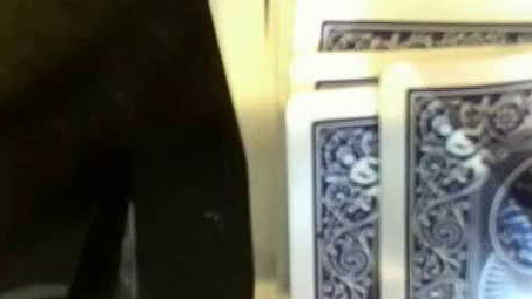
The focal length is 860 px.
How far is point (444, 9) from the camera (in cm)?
14.2
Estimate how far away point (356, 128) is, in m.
0.143
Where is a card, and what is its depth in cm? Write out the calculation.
Pixel: (330, 116)
Opposite edges: (289, 259), (376, 257)
Size in pixels = √((376 - 289)² + (259 - 257)²) = 87 px
Real size ≈ 1.5 cm
Distance = focal length × real size / size in pixels = 860 × 1.5 / 87 = 14.8 cm
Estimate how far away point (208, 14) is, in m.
0.152
